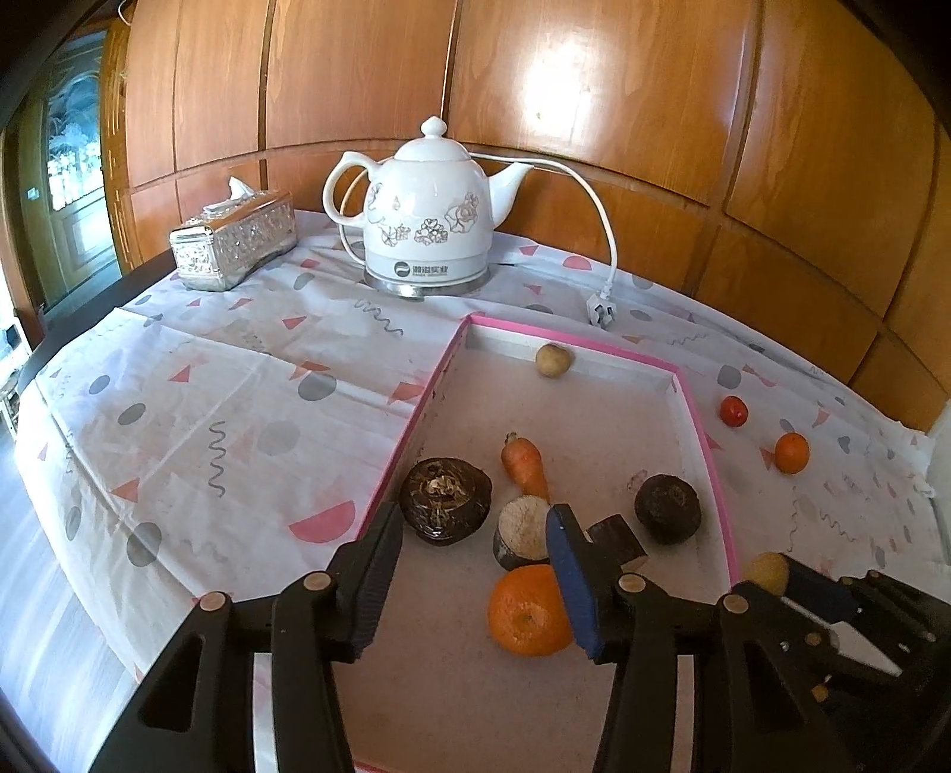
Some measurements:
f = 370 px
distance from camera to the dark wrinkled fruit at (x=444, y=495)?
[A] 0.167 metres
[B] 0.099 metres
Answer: [A] 0.167 metres
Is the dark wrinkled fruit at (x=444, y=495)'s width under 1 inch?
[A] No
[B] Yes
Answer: [A] No
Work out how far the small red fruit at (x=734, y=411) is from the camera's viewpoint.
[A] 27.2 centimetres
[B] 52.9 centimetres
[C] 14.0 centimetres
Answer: [A] 27.2 centimetres
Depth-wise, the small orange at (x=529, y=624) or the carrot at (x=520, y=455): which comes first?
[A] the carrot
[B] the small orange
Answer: [B] the small orange
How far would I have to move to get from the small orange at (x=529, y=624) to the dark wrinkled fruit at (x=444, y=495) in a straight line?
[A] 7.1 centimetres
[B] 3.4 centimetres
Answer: [A] 7.1 centimetres
